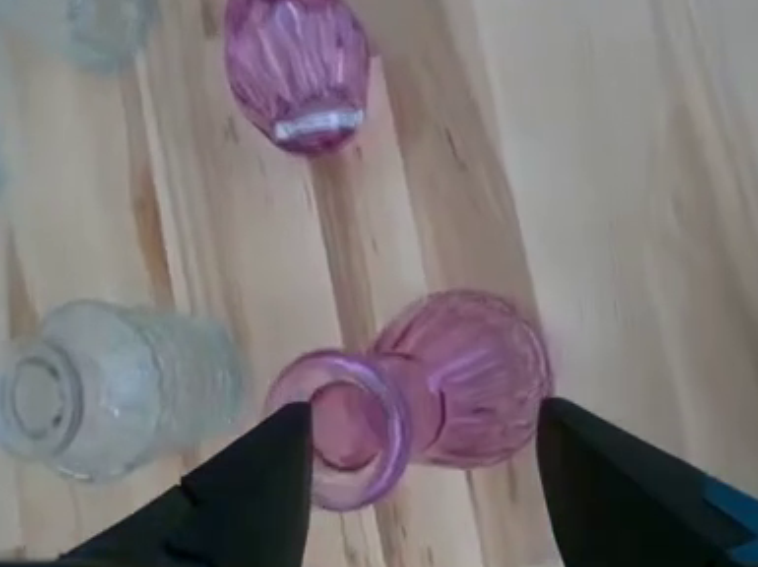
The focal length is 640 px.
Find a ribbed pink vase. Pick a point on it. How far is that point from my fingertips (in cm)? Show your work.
Where the fingertips would meet: pixel (427, 426), depth: about 10.9 cm
Ribbed pink vase: pixel (296, 40), depth: about 24.1 cm
Forward = object depth - fingertip depth = 24.1 - 10.9 = 13.2 cm
Right of the fingertips: about -3.7 cm
Down from the fingertips: about -12.3 cm
Total distance = sqrt(forward^2 + right^2 + down^2) = sqrt(13.2^2 + (-3.7)^2 + (-12.3)^2) = 18.4 cm
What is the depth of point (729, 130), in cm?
23.4
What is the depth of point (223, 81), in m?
0.314
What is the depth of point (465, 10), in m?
0.270
